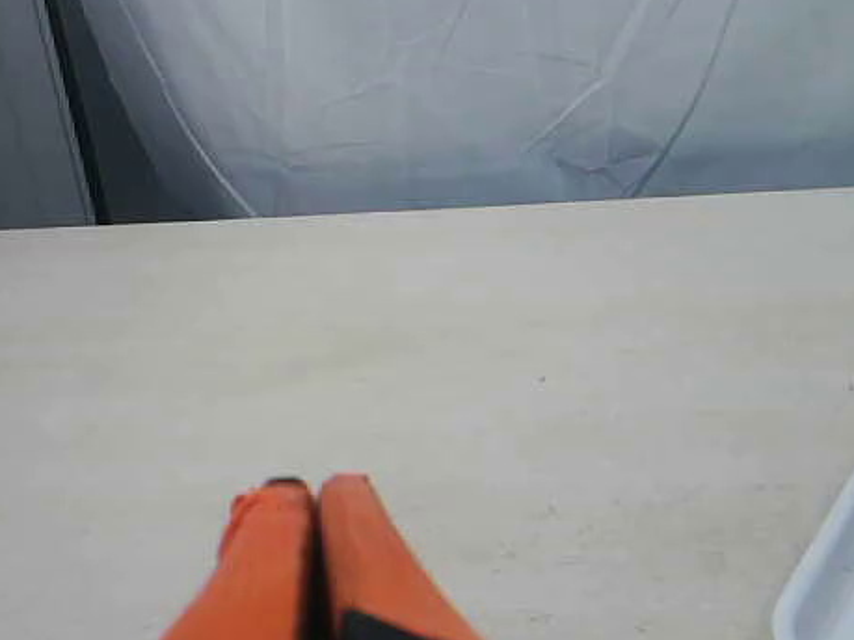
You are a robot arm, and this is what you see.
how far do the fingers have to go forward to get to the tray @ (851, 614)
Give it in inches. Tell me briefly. Approx. 7.2 in.
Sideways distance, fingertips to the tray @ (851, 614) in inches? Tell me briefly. Maybe 8.0 in to the right.
